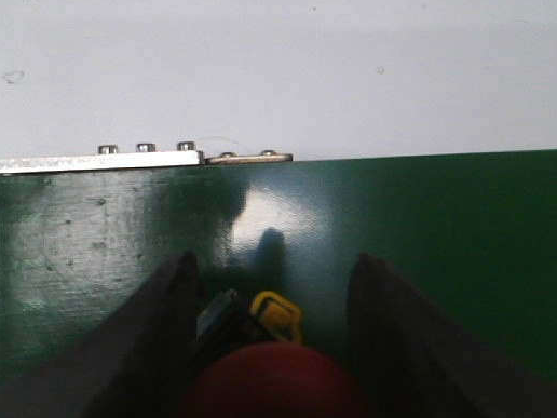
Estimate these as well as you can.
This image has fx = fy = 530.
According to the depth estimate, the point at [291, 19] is 0.267 metres from the camera.
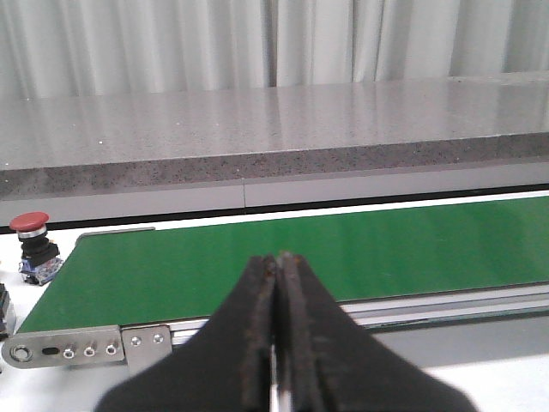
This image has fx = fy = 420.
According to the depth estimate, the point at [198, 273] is 0.363 metres from the camera.
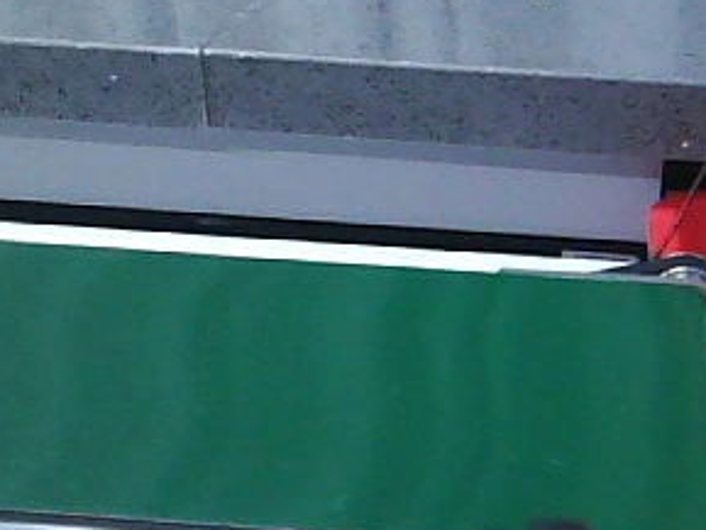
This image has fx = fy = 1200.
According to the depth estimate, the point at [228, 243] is 0.612 metres from the camera.
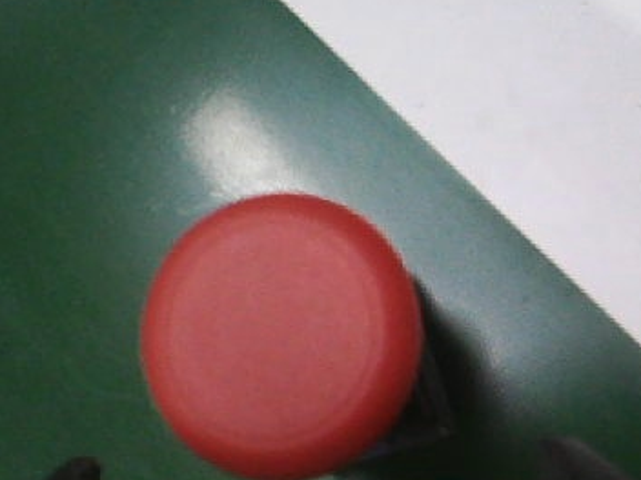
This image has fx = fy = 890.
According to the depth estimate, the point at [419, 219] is 0.188 metres from the camera.
